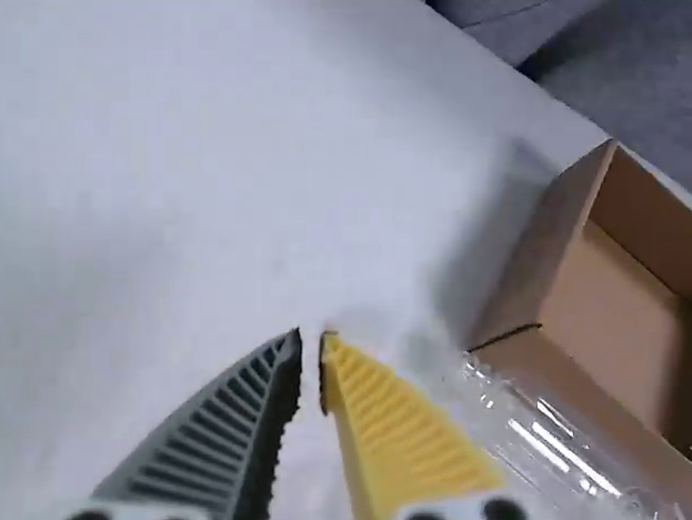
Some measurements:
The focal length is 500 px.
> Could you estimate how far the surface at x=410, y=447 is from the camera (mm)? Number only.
92
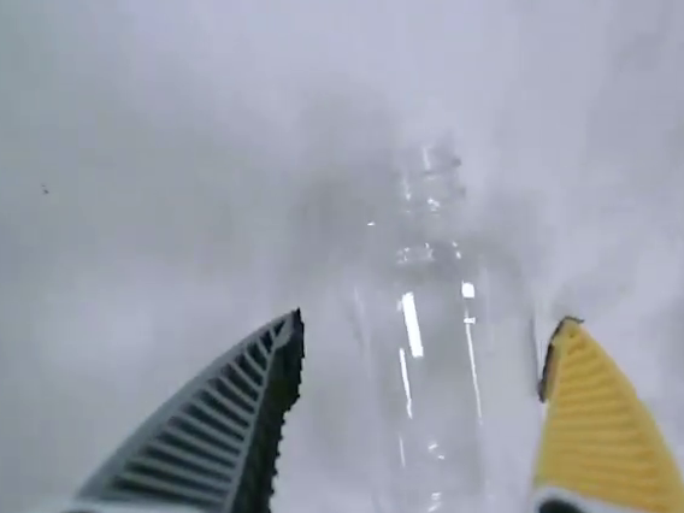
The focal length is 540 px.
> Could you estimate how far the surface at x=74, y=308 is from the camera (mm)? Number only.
144
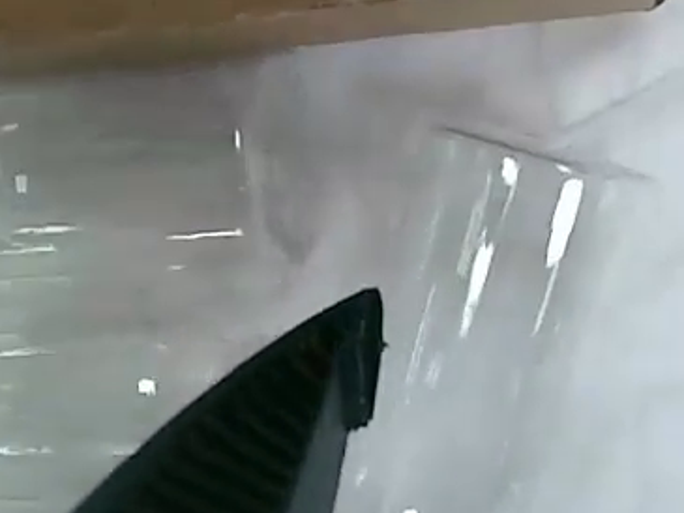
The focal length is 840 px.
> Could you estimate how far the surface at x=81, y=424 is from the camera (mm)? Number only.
215
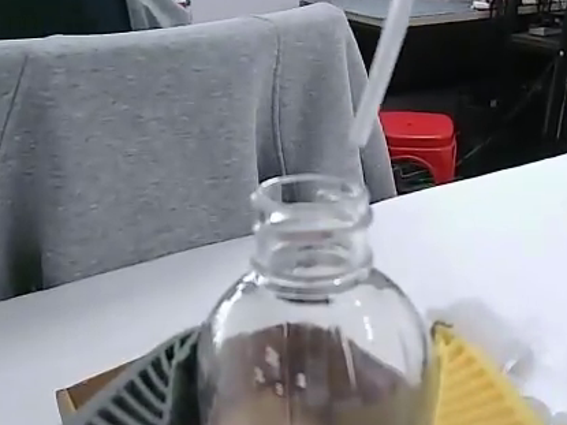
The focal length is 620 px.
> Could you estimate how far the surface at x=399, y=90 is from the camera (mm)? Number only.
2123
